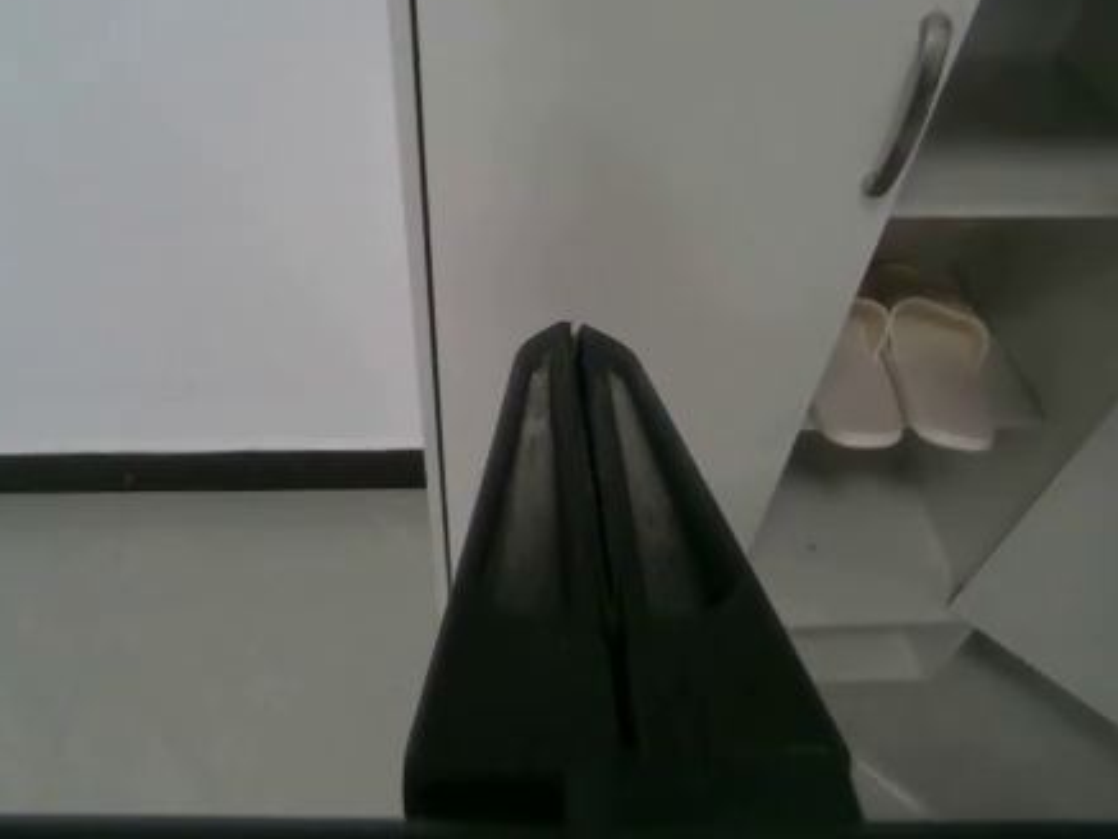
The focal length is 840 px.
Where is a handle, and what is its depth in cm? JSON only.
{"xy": [914, 116], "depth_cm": 36.6}
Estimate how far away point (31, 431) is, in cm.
90.2
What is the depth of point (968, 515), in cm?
74.4
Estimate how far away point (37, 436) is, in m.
0.909
